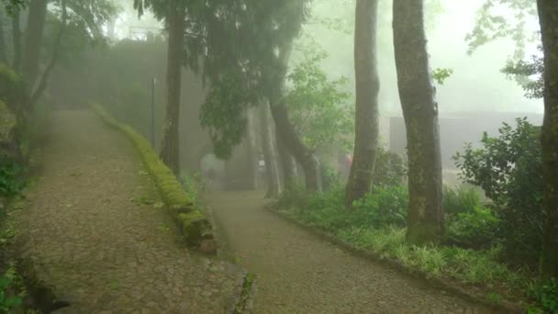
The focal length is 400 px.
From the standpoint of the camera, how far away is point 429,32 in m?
38.7

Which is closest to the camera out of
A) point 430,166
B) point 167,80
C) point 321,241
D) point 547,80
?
point 547,80

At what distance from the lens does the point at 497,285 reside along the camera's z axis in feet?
19.3

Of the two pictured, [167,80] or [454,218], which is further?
[167,80]

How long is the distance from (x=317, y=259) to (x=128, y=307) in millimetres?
4336

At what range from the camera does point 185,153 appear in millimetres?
24781

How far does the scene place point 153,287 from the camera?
4895 millimetres

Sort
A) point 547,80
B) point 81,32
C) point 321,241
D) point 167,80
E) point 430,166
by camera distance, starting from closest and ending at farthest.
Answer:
point 547,80 < point 430,166 < point 321,241 < point 167,80 < point 81,32

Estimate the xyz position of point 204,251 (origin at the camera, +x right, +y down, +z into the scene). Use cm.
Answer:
(-118, 148, 625)

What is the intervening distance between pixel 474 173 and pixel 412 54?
8.49ft

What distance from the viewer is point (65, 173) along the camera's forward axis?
408 inches

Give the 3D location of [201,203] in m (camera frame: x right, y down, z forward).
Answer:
(-2.51, 1.50, 12.84)

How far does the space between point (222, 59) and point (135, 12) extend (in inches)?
1497

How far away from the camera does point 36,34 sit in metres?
16.9

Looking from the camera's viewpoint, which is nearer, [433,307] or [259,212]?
[433,307]

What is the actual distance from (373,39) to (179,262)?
29.3 feet

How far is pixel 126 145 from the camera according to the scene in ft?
46.8

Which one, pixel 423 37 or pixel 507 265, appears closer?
pixel 507 265

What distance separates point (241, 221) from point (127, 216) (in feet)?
18.6

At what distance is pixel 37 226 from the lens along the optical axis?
21.6 feet

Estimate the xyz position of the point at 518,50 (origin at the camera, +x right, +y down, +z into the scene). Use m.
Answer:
(12.24, -5.41, 20.25)

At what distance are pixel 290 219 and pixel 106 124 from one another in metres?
11.4

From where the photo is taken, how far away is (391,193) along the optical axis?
10125 millimetres
